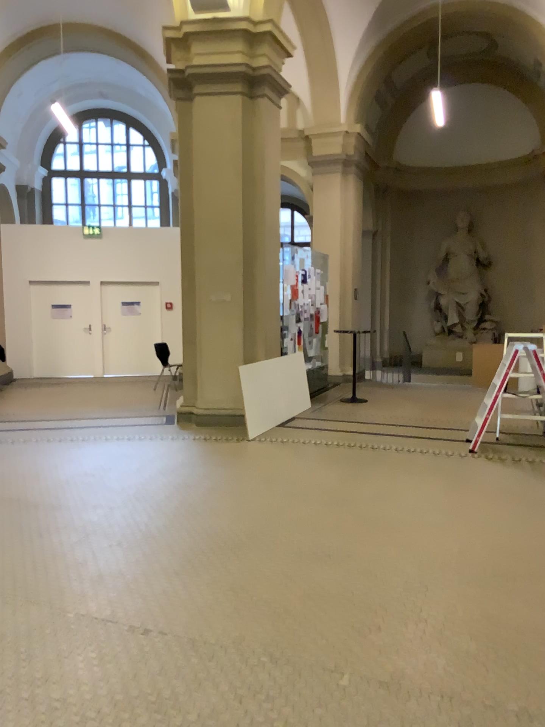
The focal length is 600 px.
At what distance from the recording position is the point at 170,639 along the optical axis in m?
2.69

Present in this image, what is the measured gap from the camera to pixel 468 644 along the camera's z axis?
2646 mm

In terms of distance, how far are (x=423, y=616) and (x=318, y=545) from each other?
3.11 ft

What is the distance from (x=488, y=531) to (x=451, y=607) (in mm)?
1122

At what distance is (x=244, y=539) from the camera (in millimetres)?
3805

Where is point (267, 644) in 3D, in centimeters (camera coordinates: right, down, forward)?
(-3, 125, 265)

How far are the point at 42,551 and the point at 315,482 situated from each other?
219 centimetres

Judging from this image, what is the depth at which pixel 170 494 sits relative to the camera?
184 inches

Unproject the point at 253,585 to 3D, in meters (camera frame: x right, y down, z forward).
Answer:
(-0.11, 1.19, 3.19)

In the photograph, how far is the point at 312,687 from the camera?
7.77 ft

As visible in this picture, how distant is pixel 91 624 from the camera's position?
111 inches

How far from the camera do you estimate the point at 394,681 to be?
240 cm

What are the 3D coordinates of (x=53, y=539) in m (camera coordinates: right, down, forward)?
(-1.39, 1.13, 3.80)

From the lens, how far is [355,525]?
13.3ft

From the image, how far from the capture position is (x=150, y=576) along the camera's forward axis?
330cm
